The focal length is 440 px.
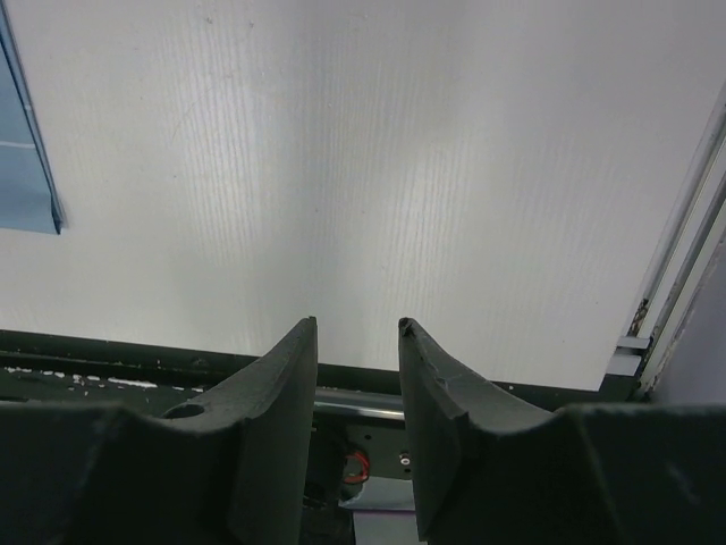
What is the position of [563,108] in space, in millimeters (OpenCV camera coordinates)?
(120, -99, 263)

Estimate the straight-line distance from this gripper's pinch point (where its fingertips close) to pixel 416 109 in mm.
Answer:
173

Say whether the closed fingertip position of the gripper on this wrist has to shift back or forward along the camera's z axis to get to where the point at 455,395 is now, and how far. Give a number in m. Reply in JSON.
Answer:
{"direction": "back", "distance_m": 0.067}

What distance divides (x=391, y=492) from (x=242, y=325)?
23.1 cm

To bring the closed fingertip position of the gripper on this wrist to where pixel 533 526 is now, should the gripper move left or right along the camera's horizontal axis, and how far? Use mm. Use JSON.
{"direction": "right", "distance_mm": 18}

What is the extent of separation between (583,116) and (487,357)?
0.622ft

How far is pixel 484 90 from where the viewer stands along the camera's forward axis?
0.860 ft

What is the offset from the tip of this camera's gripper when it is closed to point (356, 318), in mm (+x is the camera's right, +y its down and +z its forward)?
(-3, 18, 201)

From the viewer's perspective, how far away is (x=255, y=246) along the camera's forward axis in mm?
329

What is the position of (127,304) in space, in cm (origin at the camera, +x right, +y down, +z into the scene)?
(-19.6, 2.6, 36.7)

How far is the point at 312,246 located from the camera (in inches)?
12.76

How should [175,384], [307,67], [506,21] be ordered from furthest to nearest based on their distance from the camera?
1. [175,384]
2. [307,67]
3. [506,21]

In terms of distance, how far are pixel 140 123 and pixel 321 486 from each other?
0.298 meters

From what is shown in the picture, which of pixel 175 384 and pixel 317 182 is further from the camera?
pixel 175 384

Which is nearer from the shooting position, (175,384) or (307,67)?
(307,67)

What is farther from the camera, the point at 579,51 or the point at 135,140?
the point at 135,140

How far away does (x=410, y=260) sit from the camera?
32.2 centimetres

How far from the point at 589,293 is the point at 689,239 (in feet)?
0.258

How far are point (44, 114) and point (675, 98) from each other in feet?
1.306

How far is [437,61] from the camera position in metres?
0.257

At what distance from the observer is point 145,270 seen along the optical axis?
0.349m

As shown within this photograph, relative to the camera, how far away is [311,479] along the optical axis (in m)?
0.352

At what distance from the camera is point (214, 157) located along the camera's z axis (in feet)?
0.979

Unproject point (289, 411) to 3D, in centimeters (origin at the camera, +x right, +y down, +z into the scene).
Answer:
(-1.5, 2.8, 9.0)

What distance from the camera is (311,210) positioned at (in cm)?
31.0

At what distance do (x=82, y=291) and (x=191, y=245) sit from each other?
11.4cm

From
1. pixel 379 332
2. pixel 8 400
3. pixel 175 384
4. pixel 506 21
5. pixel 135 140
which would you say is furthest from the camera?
pixel 8 400
